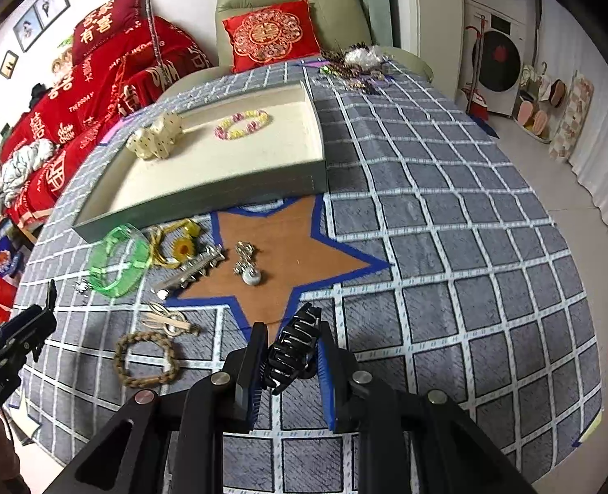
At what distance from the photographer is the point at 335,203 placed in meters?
0.20

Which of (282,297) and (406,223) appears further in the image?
(406,223)

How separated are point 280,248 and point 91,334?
19.3 centimetres

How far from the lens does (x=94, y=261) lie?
0.674 feet

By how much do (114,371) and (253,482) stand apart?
0.441ft

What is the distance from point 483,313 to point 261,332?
14.3cm

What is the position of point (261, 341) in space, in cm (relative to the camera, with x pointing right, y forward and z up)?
(-1.6, 9.3, -3.7)

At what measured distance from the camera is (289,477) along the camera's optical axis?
0.10 metres

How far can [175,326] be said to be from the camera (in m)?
0.16

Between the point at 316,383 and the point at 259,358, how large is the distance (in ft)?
0.21

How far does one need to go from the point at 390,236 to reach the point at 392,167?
8.2 centimetres

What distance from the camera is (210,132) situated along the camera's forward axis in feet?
1.01

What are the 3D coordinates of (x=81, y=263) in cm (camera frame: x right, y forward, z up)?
(-26.1, 21.2, -1.3)

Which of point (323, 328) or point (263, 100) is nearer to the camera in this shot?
point (323, 328)

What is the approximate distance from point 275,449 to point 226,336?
0.256 feet

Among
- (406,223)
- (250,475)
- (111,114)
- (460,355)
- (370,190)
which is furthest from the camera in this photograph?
(111,114)

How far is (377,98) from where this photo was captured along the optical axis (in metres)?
0.32

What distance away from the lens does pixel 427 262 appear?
0.525ft

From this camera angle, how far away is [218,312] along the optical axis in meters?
0.16

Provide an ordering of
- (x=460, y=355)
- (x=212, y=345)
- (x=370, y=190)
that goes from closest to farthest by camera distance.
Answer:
(x=460, y=355), (x=212, y=345), (x=370, y=190)

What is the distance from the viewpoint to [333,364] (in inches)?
3.13

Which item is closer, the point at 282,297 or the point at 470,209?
the point at 282,297

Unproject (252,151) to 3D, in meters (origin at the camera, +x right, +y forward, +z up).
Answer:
(-0.055, 0.258, 0.104)
